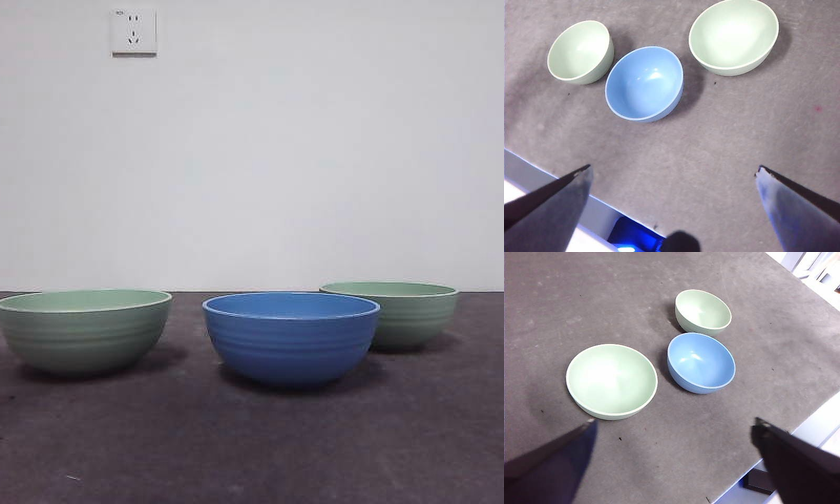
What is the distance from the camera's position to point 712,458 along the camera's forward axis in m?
0.40

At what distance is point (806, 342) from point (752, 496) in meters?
0.72

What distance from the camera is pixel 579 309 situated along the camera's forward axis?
51.8 centimetres

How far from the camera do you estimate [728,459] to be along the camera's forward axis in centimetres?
9.7

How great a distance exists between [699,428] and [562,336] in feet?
1.03

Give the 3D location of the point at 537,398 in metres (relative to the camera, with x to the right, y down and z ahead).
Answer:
(-0.219, 0.031, 0.378)

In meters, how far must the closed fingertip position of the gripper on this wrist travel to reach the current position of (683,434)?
0.29

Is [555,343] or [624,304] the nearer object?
[555,343]

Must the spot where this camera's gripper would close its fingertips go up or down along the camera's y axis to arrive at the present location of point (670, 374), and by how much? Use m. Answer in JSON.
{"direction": "up", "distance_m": 0.034}

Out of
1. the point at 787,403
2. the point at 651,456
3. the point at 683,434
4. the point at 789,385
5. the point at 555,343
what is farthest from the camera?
the point at 789,385

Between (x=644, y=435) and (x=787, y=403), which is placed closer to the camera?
(x=644, y=435)

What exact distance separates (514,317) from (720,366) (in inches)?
16.25

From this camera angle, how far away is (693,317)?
2.020 feet

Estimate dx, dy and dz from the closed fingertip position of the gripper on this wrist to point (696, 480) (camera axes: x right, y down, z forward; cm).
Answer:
(3.1, 13.1, 23.7)

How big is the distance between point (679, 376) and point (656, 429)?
3.89 inches

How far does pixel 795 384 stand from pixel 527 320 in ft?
1.95

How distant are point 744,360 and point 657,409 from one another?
267mm

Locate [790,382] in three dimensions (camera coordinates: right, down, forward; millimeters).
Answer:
(271, 11, 568)

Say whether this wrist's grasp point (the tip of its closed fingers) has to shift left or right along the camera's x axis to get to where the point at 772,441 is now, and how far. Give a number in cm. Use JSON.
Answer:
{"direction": "right", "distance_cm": 3.8}

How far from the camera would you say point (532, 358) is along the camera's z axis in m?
0.42

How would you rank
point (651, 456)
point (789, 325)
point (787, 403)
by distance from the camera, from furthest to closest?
1. point (789, 325)
2. point (787, 403)
3. point (651, 456)

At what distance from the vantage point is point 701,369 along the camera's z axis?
50.2 cm

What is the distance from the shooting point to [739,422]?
0.46 meters

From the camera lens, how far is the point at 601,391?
0.41 metres

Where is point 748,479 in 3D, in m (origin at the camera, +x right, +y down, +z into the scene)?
(0.024, 0.034, 0.080)

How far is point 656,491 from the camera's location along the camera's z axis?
34.5cm

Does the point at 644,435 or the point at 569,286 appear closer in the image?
the point at 644,435
